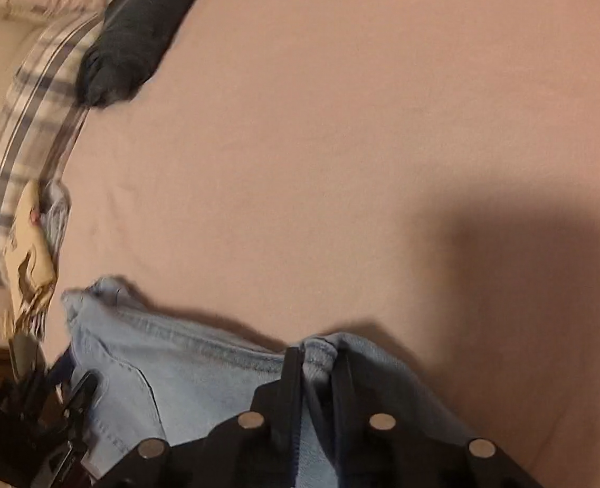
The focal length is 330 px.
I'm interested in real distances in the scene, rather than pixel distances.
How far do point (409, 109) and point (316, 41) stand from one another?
0.345 ft

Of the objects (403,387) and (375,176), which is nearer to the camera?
(403,387)

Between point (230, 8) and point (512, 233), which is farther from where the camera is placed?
point (230, 8)

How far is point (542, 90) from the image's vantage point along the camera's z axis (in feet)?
0.447

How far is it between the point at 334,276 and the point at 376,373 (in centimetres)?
6.0

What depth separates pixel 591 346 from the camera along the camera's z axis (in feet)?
0.347

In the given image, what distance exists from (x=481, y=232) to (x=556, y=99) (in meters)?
0.099

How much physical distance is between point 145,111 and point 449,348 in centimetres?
38.3

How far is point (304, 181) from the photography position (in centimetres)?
20.5

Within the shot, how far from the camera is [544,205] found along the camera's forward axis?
0.131 meters

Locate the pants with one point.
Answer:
(222,396)

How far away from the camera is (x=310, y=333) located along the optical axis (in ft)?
0.596

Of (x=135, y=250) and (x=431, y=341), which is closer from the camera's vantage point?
(x=431, y=341)

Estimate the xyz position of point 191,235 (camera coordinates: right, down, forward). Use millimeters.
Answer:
(-86, -8, 249)

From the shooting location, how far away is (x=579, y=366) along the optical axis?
107 mm

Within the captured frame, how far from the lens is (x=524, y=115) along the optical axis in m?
0.141

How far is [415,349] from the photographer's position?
15.2cm

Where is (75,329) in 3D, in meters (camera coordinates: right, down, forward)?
(-0.224, 0.076, 0.259)
